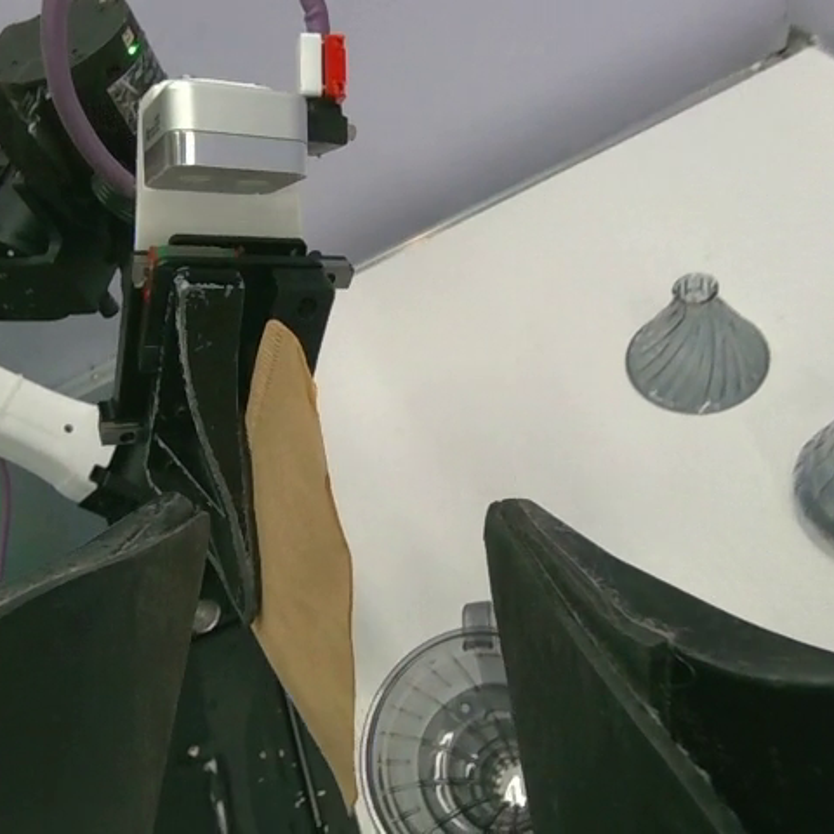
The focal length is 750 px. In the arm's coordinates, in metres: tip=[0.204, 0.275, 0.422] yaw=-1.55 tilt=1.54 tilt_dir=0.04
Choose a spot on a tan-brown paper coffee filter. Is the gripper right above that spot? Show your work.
Tan-brown paper coffee filter: at (304, 624)
Spot straight below the gripper: (575, 832)
Offset right in the picture ≈ -0.046 m
Offset up in the picture ≈ 0.014 m
Picture right, in the arm's axes = (cos(yaw), sin(yaw)) = (cos(-1.55), sin(-1.55)) = (0.021, -1.000)
Picture up, in the arm's axes = (-sin(yaw), cos(yaw)) = (1.000, 0.021)
Move = offset right × picture right + offset up × picture up = -0.046 × (0.021, -1.000) + 0.014 × (1.000, 0.021) = (0.013, 0.046) m
Target = tip + move = (0.204, 0.275) + (0.013, 0.046) = (0.217, 0.321) m
Length of the move = √(0.013² + 0.046²) = 0.048 m
Lined up (within 0.02 m)? 0.048 ≥ 0.02, so no
